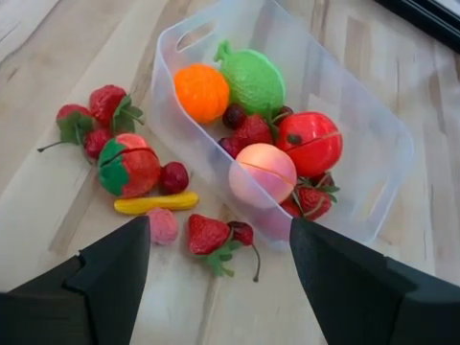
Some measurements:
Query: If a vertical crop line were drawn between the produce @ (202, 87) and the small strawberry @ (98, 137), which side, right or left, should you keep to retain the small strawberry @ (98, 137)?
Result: Left.
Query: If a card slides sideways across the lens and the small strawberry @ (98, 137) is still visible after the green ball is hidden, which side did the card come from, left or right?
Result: Right.
